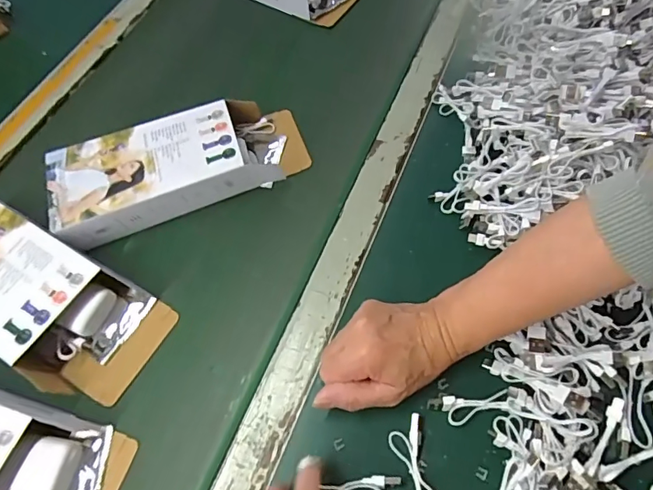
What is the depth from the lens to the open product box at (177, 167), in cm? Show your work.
Edges: (47, 210), (296, 123)
True span across the line of sight ~ 28.3 cm
Span in the image = sqrt((296 - 47)**2 + (210 - 123)**2) = 264 px
Focal length ~ 460 px
Depth = focal length * true span / span in the image = 460 * 28.3 / 264 = 49.3 cm
